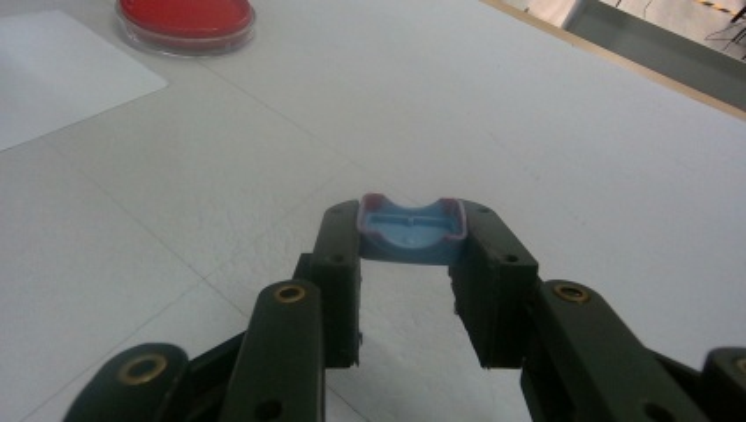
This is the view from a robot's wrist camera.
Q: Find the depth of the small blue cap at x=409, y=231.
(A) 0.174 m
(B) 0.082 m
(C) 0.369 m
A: B
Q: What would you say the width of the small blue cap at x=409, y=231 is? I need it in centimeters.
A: 1.2 cm
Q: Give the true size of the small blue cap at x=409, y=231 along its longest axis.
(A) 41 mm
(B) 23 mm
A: B
